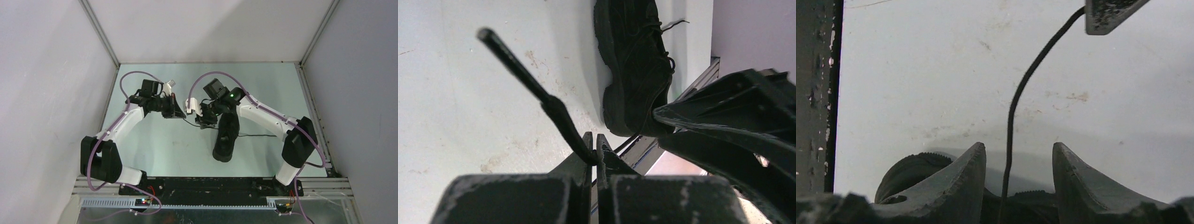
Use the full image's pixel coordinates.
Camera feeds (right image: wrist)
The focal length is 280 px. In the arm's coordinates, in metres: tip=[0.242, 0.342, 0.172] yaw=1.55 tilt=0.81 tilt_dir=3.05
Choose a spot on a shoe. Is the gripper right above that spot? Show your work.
Shoe: pixel (1028, 223)
Going straight down, the gripper lands at: (1009, 118)
Offset right in the picture ≈ 0.014 m
Offset up in the picture ≈ -0.089 m
Picture right, in the arm's axes = (cos(yaw), sin(yaw)) = (cos(1.55), sin(1.55)) = (0.021, 1.000)
Picture up, in the arm's axes = (-sin(yaw), cos(yaw)) = (-1.000, 0.021)
Move = offset right · picture right + offset up · picture up = 0.014 · (0.021, 1.000) + (-0.089) · (-1.000, 0.021) = (0.089, 0.012) m
New position = tip + move = (0.242, 0.342) + (0.089, 0.012) = (0.331, 0.354) m
Length of the move = √(0.089² + 0.012²) = 0.090 m
Lined up (within 0.02 m)? 0.090 ≥ 0.02, so no
